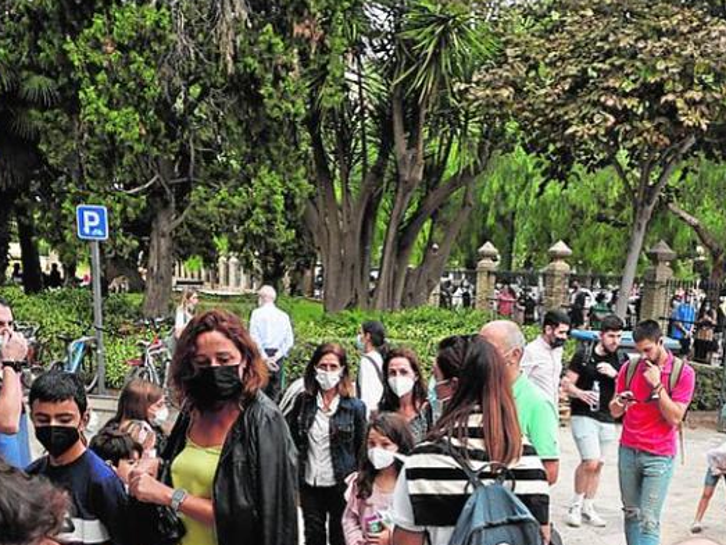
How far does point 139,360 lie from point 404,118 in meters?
7.22

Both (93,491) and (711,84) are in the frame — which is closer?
(93,491)

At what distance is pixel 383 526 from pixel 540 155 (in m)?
11.7

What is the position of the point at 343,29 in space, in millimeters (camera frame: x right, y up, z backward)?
(-248, 4214, -14974)

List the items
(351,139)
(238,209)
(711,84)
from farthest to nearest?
1. (351,139)
2. (238,209)
3. (711,84)

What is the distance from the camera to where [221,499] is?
284 centimetres

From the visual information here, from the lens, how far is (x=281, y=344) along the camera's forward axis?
32.8 ft

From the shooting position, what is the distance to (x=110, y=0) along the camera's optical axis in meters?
14.1

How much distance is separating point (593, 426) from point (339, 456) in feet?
9.42

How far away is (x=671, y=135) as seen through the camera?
452 inches

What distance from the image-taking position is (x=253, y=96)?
14.7 meters

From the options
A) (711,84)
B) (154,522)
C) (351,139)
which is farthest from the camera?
(351,139)

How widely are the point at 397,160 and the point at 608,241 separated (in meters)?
8.61

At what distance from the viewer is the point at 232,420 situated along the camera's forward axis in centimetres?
307

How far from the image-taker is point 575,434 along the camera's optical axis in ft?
22.6

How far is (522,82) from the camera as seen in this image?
13024 mm

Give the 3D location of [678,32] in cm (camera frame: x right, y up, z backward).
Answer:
(439, 331, -1116)

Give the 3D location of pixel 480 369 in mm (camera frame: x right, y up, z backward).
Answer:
(443, -357, -2963)

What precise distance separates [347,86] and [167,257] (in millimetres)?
4664

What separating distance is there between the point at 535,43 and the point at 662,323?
584 centimetres

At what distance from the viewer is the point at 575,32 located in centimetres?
1199

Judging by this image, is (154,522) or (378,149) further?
(378,149)

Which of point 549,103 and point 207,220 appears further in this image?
point 207,220
